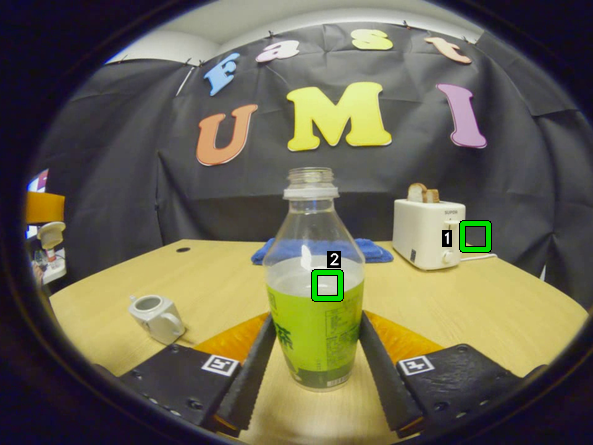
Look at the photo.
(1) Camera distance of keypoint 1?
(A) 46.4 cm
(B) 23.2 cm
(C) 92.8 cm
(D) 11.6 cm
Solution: A
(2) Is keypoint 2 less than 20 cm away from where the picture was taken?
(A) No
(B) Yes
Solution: B
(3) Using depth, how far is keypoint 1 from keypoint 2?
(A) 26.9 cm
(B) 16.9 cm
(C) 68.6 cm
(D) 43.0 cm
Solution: C
